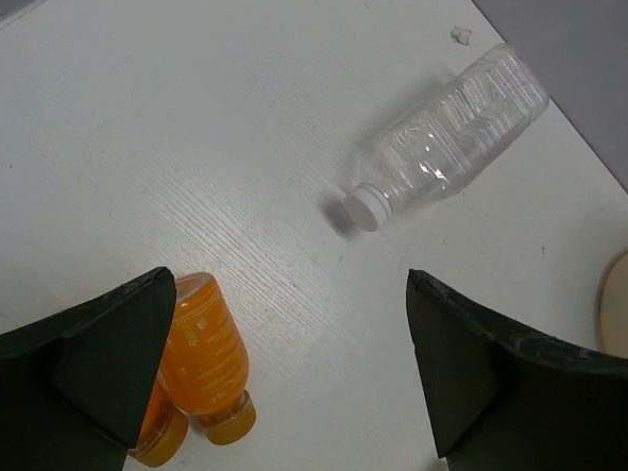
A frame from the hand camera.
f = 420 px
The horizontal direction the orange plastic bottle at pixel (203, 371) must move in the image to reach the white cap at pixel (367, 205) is right.
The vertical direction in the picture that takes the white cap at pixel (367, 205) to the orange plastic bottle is down.
